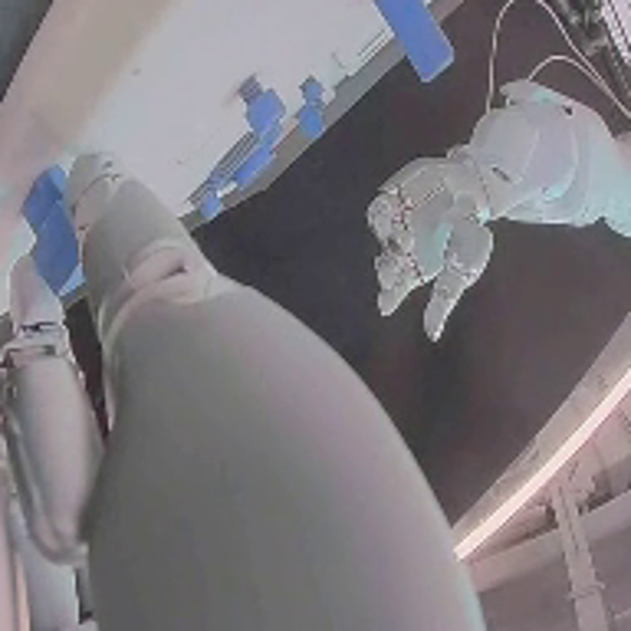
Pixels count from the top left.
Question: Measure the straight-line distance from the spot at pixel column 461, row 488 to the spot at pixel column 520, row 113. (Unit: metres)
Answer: 1.22

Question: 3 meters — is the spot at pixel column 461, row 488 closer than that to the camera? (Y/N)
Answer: Y.

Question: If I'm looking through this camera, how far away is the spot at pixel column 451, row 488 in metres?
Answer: 1.43

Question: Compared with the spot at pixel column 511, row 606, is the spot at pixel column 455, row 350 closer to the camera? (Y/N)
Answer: Y.

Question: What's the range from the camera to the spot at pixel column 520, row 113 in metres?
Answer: 0.40

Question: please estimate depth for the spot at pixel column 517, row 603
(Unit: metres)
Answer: 2.72

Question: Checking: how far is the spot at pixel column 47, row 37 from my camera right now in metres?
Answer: 0.07

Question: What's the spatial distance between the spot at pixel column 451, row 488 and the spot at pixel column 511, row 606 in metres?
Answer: 1.93

